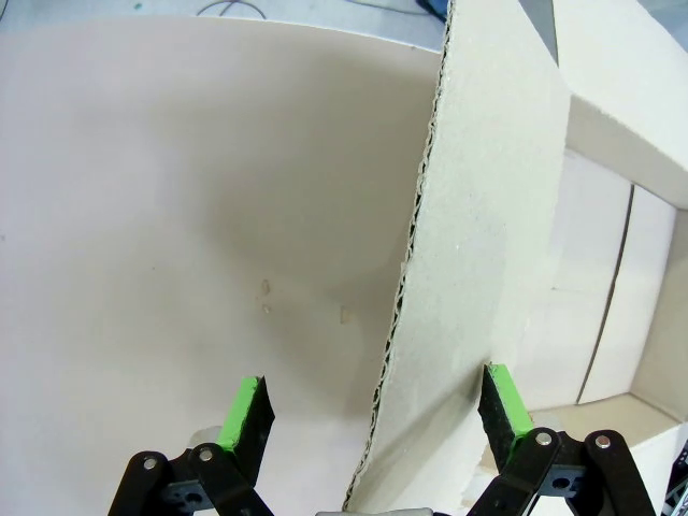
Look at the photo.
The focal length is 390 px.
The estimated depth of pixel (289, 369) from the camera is 260 mm.
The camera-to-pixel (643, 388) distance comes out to 376 mm.
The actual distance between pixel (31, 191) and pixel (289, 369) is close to 212 mm.
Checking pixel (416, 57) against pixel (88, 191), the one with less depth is pixel (88, 191).
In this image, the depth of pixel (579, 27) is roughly 167 mm.
